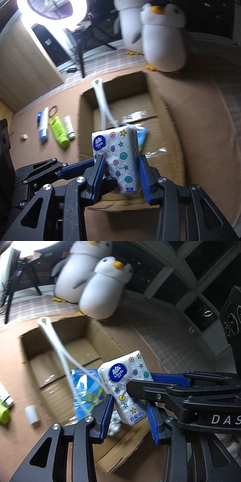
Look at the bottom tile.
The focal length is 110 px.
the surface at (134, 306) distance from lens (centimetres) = 57.1
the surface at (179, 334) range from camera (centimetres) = 65.9
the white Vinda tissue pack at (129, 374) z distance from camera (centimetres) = 12.4
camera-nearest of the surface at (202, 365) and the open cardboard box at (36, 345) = open cardboard box at (36, 345)
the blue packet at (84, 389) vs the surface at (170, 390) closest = surface at (170, 390)
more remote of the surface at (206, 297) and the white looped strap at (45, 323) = surface at (206, 297)
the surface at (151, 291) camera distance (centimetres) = 71.6
